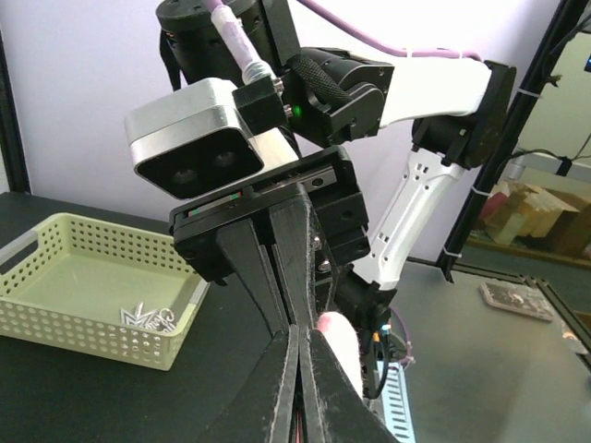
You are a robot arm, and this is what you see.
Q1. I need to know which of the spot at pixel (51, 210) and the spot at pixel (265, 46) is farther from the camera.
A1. spot at pixel (51, 210)

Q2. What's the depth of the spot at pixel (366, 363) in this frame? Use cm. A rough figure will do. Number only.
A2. 55

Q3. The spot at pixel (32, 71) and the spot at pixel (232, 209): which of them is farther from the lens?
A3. spot at pixel (32, 71)

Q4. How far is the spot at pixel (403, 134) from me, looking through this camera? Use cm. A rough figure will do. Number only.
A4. 74

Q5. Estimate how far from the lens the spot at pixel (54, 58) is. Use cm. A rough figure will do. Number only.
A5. 71

